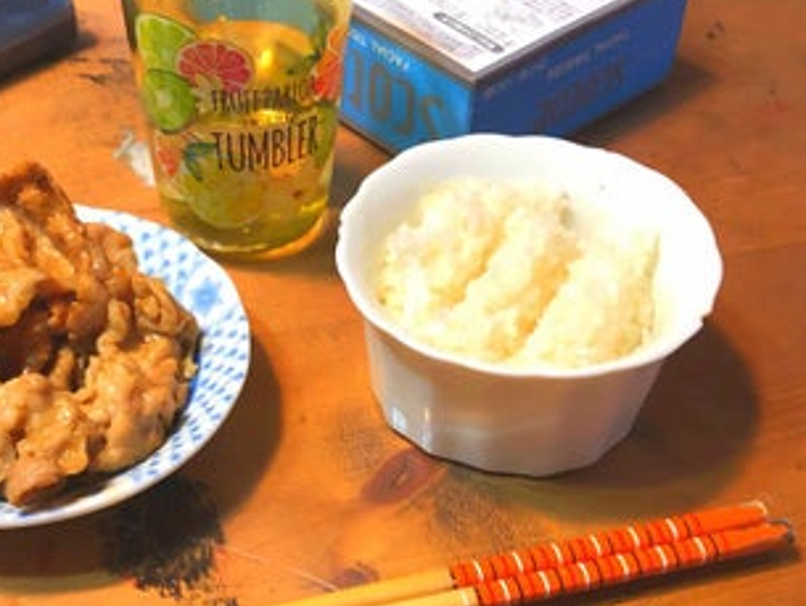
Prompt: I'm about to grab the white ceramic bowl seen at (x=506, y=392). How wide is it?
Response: Around 0.100 m across.

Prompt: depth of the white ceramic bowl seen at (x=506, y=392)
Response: It's roughly 0.505 m from the lens.

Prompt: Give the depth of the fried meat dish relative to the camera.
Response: Roughly 0.529 m.

